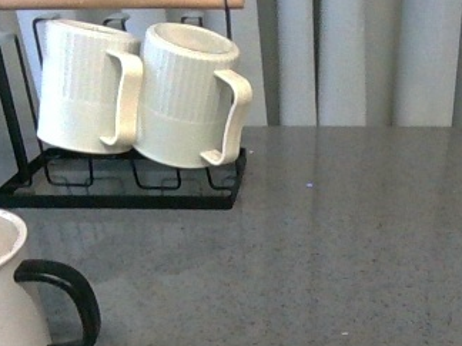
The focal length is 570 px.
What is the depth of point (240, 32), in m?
0.641
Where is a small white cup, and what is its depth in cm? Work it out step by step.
Location: (93, 69)
Edge pixels: (85, 153), (94, 25)
Size in pixels = sqrt((94 - 85)**2 + (153 - 25)**2) = 128 px
Real size ~ 9.6 cm
Distance = focal length * real size / size in pixels = 570 * 9.6 / 128 = 42.8 cm
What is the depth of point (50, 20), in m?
0.419
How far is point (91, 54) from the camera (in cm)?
41.4
